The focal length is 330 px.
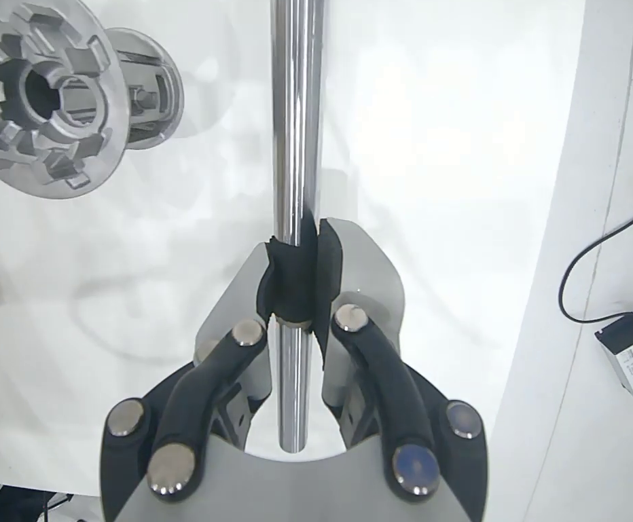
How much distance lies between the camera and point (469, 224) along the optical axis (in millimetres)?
144

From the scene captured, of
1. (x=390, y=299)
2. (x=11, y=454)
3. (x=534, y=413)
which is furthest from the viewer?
(x=534, y=413)

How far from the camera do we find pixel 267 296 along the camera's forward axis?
106mm

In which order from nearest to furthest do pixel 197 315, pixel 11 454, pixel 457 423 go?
pixel 457 423
pixel 197 315
pixel 11 454

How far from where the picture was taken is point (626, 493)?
115.9 centimetres

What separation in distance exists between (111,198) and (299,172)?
0.338 feet

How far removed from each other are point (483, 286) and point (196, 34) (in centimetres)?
16.5

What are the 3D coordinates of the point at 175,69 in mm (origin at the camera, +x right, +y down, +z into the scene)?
(-55, -74, 120)

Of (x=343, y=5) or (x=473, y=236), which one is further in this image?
(x=473, y=236)

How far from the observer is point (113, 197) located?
151mm

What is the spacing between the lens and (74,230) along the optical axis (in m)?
0.160

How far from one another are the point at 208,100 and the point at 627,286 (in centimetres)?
104.5

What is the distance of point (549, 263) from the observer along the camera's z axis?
76.3 cm

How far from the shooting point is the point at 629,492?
1157 millimetres

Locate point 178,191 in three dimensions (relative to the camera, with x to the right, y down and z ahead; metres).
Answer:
(-0.063, -0.030, 0.147)

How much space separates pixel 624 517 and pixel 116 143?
6.490 ft

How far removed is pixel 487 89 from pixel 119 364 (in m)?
0.241

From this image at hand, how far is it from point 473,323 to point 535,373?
0.956 metres

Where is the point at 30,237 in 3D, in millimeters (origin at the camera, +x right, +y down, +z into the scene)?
(-149, -11, 164)

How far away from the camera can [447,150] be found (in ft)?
0.425

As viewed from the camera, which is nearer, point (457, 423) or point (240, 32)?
point (457, 423)

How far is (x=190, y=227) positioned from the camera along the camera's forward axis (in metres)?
0.156

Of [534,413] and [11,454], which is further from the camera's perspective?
[534,413]
